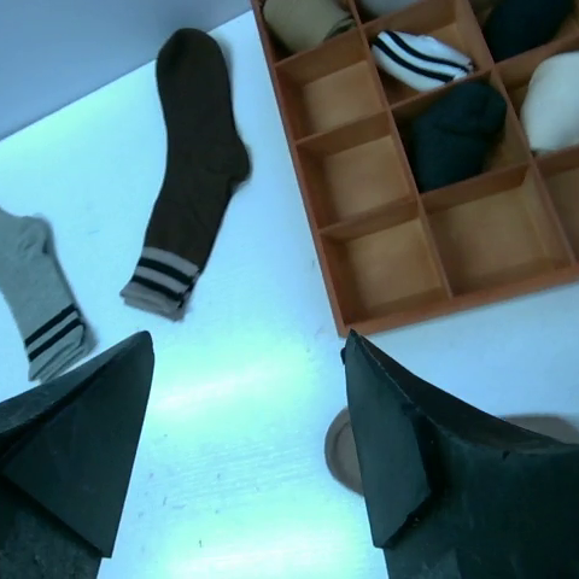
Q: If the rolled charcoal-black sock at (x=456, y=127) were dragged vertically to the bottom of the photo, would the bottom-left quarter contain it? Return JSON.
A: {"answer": "no"}
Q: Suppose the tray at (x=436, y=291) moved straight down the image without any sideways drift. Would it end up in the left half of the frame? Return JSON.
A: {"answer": "no"}
